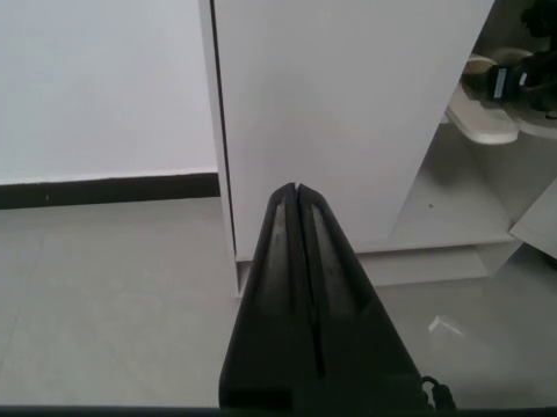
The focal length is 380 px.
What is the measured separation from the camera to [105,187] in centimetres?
82.8

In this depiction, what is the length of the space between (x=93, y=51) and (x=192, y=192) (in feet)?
1.172

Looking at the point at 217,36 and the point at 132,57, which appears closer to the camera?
the point at 217,36

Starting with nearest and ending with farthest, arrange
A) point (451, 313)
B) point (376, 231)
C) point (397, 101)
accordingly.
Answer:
point (397, 101)
point (376, 231)
point (451, 313)

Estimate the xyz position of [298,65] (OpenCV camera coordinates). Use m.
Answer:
(0.020, -0.144, 0.381)

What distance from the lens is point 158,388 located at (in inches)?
25.38

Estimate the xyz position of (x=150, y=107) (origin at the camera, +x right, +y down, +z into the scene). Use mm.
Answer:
(-246, -195, 714)

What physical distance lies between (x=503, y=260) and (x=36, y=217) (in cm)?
101.2

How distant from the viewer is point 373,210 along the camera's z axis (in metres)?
0.581

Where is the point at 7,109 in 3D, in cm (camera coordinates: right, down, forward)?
(-50.5, -18.5, 67.9)

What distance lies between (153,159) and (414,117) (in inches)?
21.89

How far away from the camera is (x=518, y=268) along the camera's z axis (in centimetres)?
83.8

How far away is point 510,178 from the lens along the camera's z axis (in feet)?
2.353

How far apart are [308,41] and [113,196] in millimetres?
648

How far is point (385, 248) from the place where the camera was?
0.668 metres

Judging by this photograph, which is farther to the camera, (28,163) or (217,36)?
(28,163)

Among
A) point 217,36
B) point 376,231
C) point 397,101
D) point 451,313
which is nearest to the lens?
point 217,36

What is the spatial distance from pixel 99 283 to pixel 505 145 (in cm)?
83.7

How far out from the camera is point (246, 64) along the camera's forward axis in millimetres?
372

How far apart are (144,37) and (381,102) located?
0.422 m

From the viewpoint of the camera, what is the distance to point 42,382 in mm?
636

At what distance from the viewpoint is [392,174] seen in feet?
1.723
